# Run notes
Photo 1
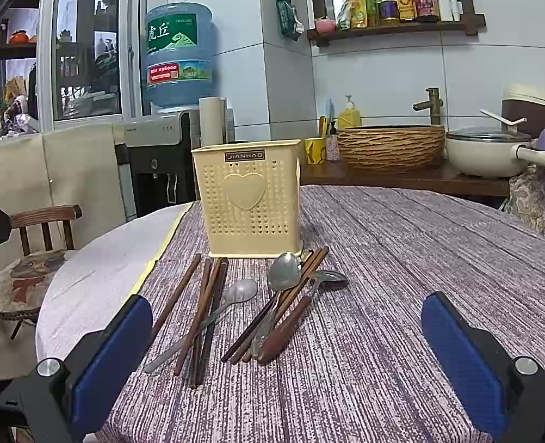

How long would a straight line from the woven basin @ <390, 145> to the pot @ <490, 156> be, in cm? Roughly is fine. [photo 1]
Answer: ~30 cm.
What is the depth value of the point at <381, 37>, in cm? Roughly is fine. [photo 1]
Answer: ~119 cm.
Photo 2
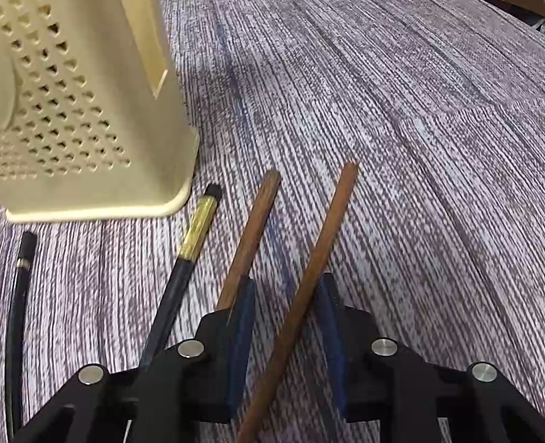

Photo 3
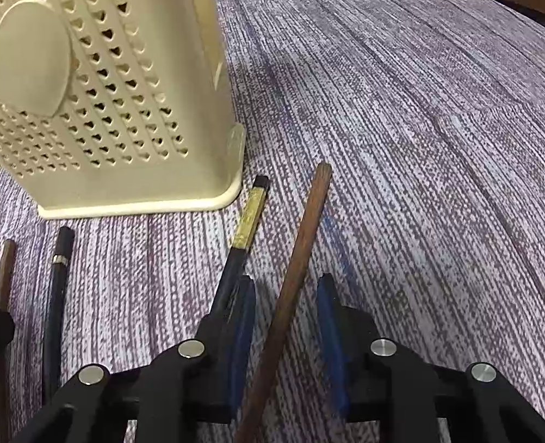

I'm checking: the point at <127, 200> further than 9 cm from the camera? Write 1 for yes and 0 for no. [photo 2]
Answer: 1
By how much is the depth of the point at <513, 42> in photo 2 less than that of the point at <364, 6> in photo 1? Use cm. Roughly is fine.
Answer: 87 cm.
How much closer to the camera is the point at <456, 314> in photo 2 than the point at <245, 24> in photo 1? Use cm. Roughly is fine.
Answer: 95 cm.
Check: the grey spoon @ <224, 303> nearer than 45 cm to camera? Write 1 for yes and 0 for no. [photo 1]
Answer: 1
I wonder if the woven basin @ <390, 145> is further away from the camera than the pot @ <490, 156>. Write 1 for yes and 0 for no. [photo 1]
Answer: 1
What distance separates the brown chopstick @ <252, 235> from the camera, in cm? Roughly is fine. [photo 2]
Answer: ~14 cm.
